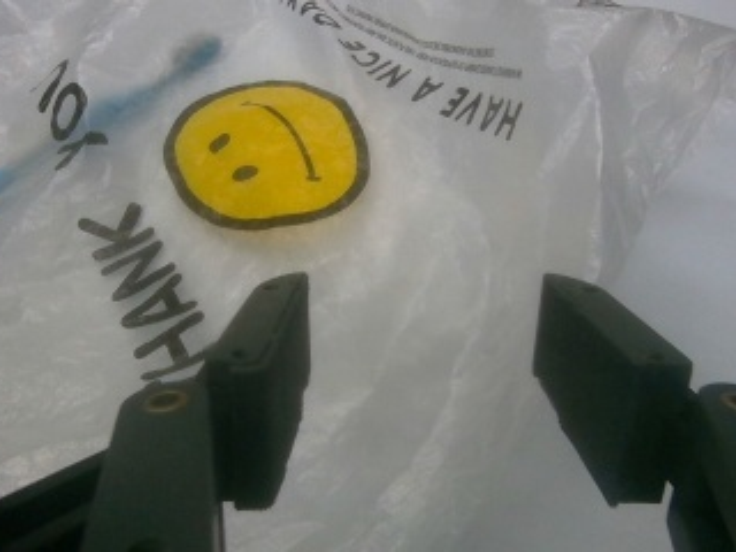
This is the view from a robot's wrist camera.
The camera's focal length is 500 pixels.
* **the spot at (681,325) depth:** 19 centimeters
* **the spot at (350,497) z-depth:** 16 centimeters
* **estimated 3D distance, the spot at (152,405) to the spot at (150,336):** 14 centimeters
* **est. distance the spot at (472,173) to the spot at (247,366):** 18 centimeters
